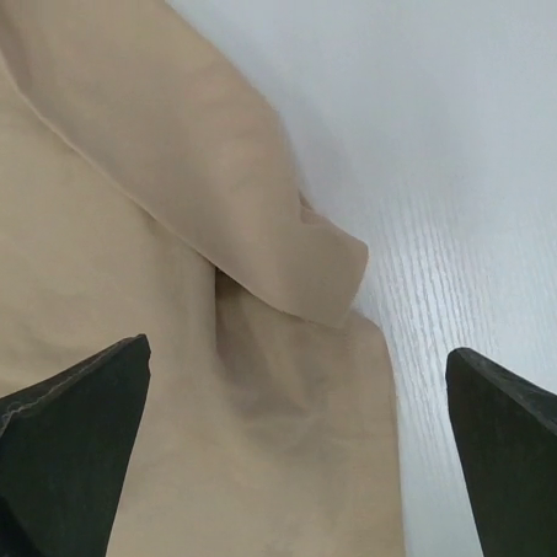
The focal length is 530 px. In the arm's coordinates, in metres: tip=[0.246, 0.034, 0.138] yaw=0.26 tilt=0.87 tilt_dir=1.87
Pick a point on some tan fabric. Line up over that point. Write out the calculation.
Tan fabric: pixel (0, 242)
Going straight down, the gripper lands at: (311, 327)
Error right in the picture ≈ -0.164 m
Error up in the picture ≈ 0.044 m
Picture right, in the arm's axes = (cos(yaw), sin(yaw)) = (cos(0.26), sin(0.26)) = (0.966, 0.257)
Picture up, in the arm's axes = (-sin(yaw), cos(yaw)) = (-0.257, 0.966)
Move = error right × picture right + error up × picture up = -0.164 × (0.966, 0.257) + 0.044 × (-0.257, 0.966) = (-0.170, 0.000) m
New position = tip + move = (0.246, 0.034) + (-0.170, 0.000) = (0.076, 0.034) m
Distance to move = √((-0.170)² + 0.000²) = 0.170 m
Already lined up (within 0.02 m)? 0.170 ≥ 0.02, so no
